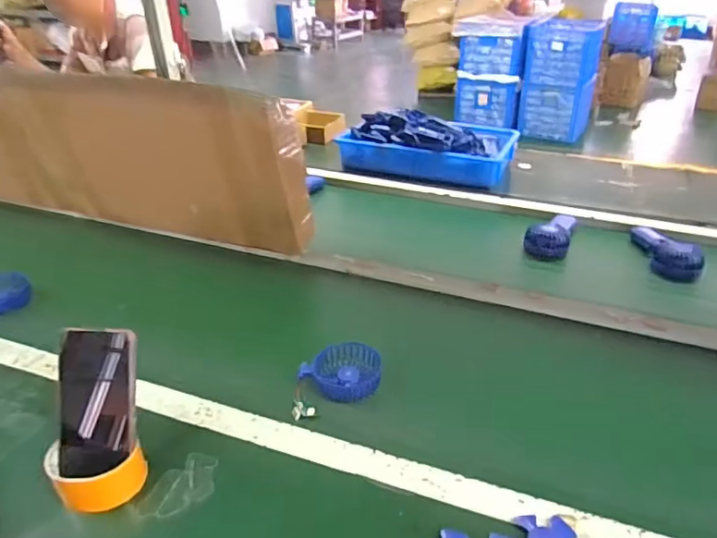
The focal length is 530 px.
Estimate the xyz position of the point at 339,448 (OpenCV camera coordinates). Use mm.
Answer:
(-19, 202, 603)

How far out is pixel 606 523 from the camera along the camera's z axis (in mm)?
499

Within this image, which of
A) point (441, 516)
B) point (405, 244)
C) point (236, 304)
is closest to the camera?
point (441, 516)

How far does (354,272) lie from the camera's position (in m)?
0.934

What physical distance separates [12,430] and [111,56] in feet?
4.813

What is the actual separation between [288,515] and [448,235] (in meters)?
0.989

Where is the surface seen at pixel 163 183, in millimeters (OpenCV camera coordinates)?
(-342, -153, 986)

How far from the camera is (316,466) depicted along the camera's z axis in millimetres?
587

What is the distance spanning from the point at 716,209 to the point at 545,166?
0.407 metres

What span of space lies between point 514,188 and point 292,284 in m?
0.733

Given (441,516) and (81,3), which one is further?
(81,3)

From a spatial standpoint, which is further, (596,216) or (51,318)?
(596,216)

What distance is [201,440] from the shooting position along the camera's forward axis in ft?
2.029

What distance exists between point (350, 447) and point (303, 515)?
89 millimetres

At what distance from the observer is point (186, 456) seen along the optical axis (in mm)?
609

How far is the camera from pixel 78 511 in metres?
0.545

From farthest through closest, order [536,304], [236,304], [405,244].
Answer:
[405,244] → [236,304] → [536,304]

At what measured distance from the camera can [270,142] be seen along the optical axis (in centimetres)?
82.0

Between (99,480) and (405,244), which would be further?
(405,244)

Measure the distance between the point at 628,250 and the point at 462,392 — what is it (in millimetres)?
451

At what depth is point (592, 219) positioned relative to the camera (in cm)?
106.7

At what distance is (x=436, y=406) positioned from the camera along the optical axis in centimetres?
87.0

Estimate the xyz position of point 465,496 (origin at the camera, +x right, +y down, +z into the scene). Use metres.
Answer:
(0.111, 0.234, 0.538)
